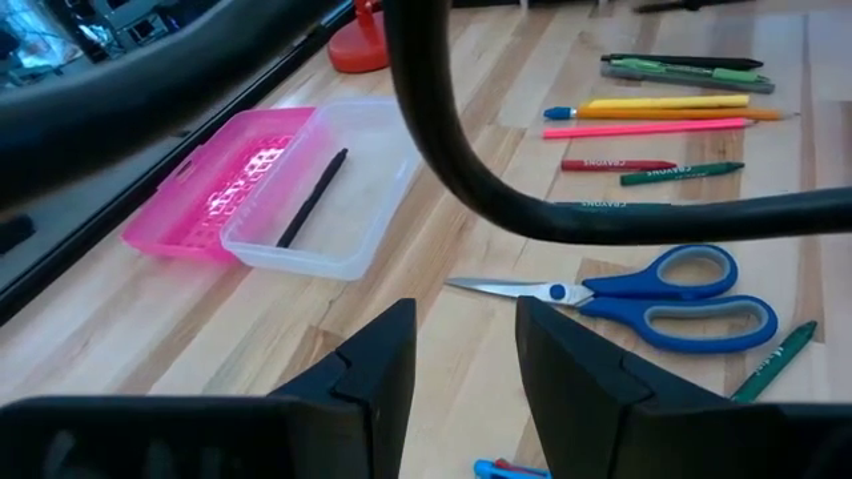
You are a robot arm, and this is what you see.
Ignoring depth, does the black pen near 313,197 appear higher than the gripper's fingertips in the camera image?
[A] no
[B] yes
B
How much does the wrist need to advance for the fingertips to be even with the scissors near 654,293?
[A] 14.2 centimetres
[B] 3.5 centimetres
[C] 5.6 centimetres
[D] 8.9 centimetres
A
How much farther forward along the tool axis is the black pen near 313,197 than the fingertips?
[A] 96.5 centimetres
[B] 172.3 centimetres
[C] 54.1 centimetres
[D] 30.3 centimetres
D
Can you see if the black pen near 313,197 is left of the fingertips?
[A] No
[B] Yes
B
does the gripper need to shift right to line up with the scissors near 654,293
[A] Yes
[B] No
A
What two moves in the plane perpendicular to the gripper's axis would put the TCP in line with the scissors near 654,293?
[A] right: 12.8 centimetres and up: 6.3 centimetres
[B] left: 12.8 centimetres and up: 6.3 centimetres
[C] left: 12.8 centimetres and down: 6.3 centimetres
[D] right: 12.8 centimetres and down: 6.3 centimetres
D
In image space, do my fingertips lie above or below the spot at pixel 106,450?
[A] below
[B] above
B
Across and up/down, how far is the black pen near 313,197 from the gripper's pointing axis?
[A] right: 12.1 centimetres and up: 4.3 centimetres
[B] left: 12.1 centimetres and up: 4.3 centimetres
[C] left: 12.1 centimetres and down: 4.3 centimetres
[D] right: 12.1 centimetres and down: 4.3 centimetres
C
